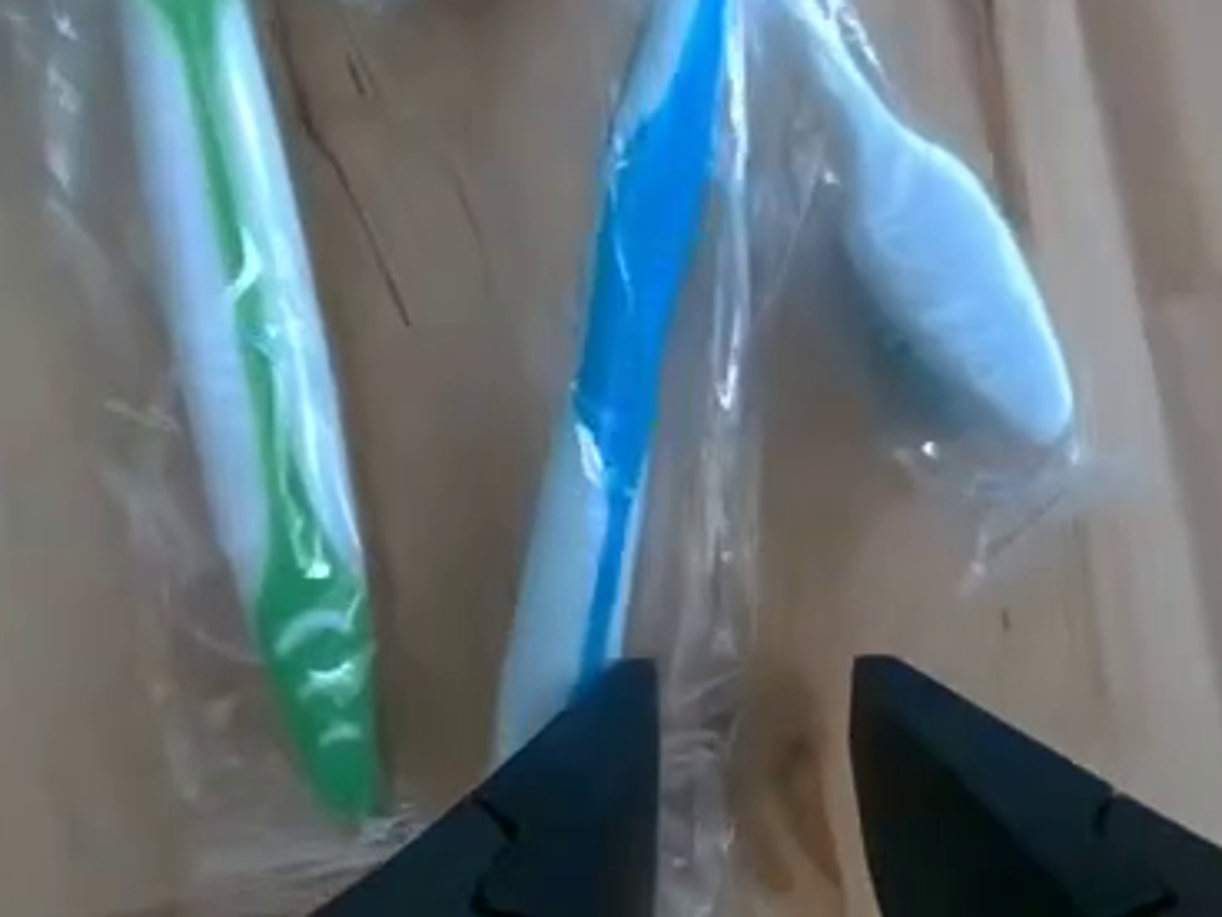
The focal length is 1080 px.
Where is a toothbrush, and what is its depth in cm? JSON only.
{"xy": [237, 284], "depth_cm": 10.3}
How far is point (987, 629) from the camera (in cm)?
11.3
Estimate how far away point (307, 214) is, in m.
0.113
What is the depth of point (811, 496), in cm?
11.2
